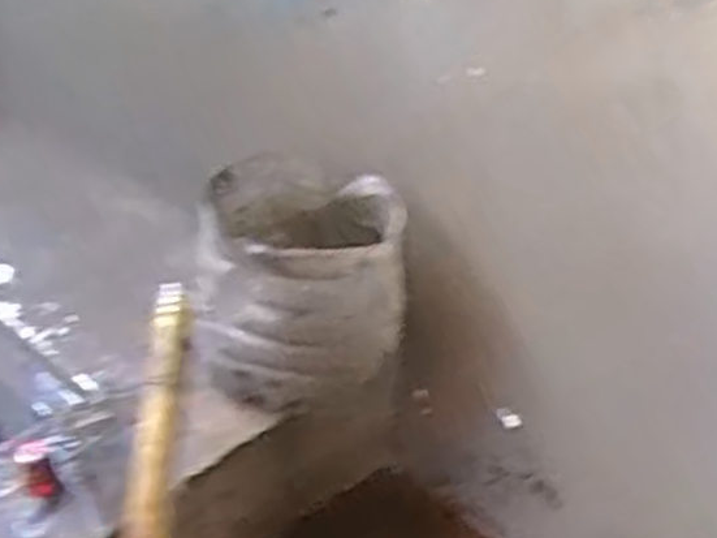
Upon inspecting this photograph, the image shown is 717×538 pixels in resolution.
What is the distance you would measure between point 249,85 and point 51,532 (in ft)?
1.66

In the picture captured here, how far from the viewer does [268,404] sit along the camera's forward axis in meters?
0.80

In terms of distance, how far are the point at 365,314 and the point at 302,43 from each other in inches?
9.74

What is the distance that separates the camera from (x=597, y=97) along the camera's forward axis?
0.70 metres

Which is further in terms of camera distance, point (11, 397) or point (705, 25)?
point (11, 397)

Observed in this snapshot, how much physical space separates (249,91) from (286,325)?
0.36 metres

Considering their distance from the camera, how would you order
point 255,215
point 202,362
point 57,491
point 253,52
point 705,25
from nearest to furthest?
point 705,25, point 57,491, point 202,362, point 255,215, point 253,52

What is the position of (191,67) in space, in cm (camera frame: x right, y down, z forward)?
(-18.2, -22.0, 111.6)

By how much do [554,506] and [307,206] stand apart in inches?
12.56

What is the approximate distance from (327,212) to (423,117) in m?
0.12

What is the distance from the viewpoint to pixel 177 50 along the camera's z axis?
1.10 meters

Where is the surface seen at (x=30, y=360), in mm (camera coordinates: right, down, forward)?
(-292, 81, 898)

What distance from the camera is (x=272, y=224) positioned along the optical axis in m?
0.89

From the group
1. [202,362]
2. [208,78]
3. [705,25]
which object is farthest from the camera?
[208,78]

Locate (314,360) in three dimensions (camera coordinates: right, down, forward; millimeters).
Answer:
(-33, 68, 769)

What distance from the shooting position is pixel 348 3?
803mm

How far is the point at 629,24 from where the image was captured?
649 mm

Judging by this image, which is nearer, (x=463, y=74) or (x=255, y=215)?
(x=463, y=74)

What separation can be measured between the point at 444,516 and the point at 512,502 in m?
0.08

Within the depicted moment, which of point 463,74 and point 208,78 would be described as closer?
point 463,74

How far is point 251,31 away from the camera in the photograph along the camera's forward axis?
3.190 ft

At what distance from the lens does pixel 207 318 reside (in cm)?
78.5

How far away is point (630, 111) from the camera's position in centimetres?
70.1
